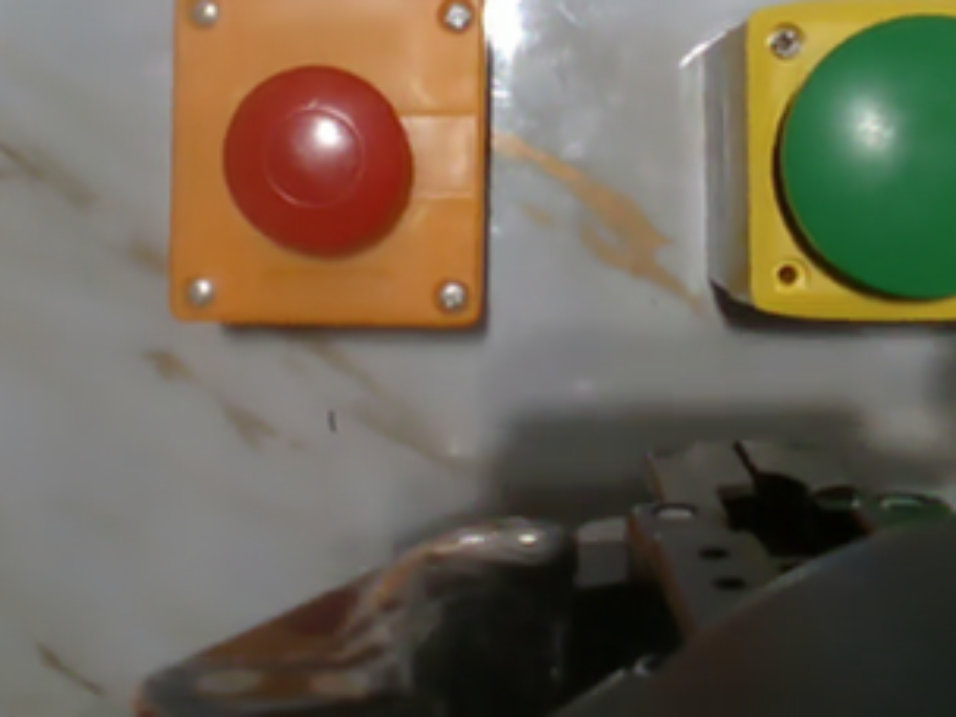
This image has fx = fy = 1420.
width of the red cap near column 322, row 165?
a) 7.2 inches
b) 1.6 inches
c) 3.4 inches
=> b
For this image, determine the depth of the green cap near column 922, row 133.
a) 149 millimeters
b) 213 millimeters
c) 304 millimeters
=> c
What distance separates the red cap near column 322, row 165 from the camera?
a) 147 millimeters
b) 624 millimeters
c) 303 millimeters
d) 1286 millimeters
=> c
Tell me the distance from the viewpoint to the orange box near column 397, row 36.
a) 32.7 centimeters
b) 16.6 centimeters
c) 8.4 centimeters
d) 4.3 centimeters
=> a
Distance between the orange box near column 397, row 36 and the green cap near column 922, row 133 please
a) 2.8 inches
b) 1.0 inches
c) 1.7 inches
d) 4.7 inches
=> d
